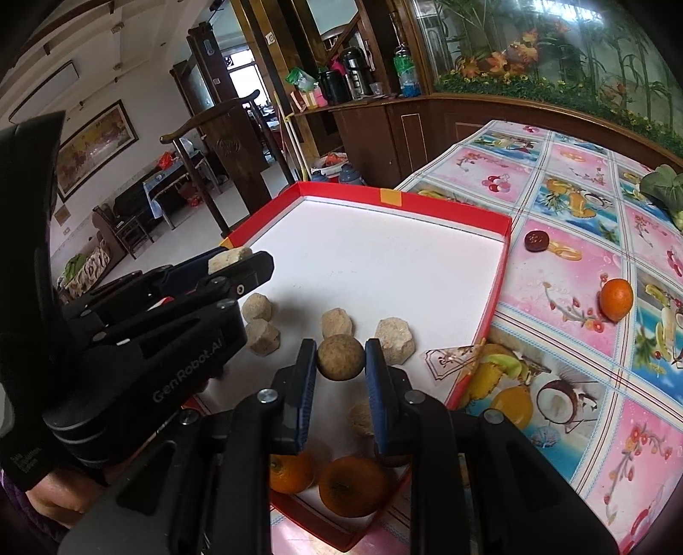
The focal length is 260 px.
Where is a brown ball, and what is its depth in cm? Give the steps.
Position in the image: (340, 353)
Edges: (341, 334), (341, 380)
Span in the image = 380 − 334 = 46 px
Physical span ≈ 2.1 cm
Distance = focal length × physical span / span in the image = 260 × 2.1 / 46 = 11.9 cm
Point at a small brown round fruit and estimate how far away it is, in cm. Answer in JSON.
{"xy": [354, 486], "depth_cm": 9.3}
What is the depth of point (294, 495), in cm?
11.6
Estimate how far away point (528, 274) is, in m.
0.183
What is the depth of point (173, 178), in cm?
285.7
